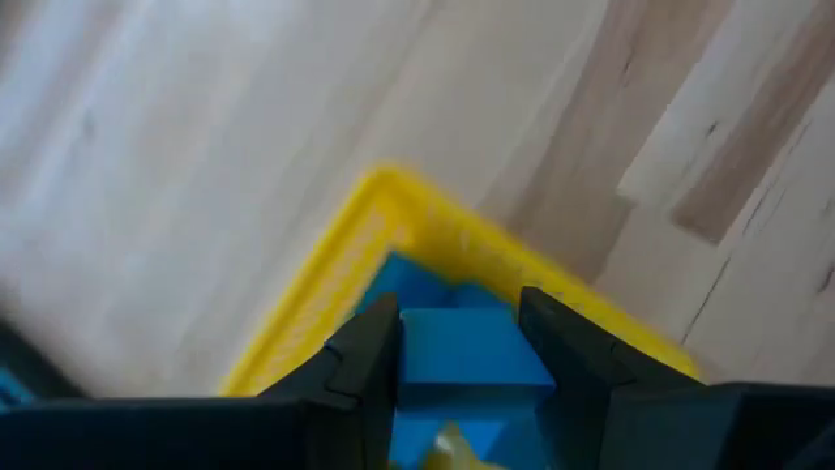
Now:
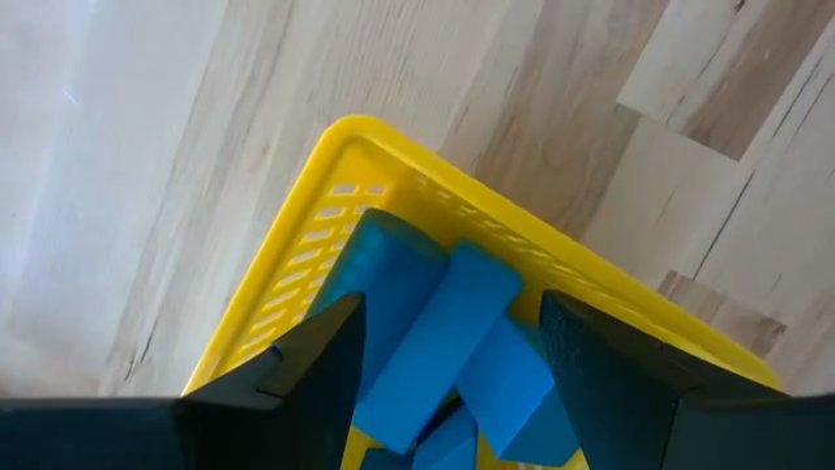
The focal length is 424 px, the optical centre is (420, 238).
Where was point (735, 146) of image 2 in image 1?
[714, 232]
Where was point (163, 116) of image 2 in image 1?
[266, 167]
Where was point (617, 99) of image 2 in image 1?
[616, 191]
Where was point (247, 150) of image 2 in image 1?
[323, 198]
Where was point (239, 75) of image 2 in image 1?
[329, 143]
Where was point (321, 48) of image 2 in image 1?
[392, 131]
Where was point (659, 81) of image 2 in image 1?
[650, 178]
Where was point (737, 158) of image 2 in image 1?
[716, 243]
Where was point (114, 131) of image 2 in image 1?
[227, 174]
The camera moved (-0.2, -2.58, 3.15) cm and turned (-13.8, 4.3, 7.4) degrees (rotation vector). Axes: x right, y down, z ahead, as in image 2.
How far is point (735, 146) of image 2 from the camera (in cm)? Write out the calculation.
Match in image 1: (714, 232)
Lens distortion: small
With the camera's turn undone = (714, 232) rotated by (13.8, -4.3, -7.4) degrees = (671, 94)
Parallax in x = 671 - 735 = -64 px
Pixels from centre = 671 - 420 = 251 px
Depth = (focal length * move right - pixels from centre * move ahead) / parallax = (424 * (-0.2) - 251 * 3.15) / (-64) = (-84.8 - 790.65) / (-64) = -875.45 / (-64) = 13.7 cm
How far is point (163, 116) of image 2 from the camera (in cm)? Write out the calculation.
Match in image 1: (266, 167)
Lens distortion: small
With the camera's turn undone = (266, 167) rotated by (13.8, -4.3, -7.4) degrees = (201, 77)
Parallax in y = 77 - 116 = -39 px
Pixels from centre = 77 - 238 = -161 px
Depth = (focal length * move down - pixels from centre * move ahead) / parallax = (424 * (-2.58) - (-161) * 3.15) / (-39) = (-1093.92 - (-507.15)) / (-39) = -586.77 / (-39) = 15.0 cm
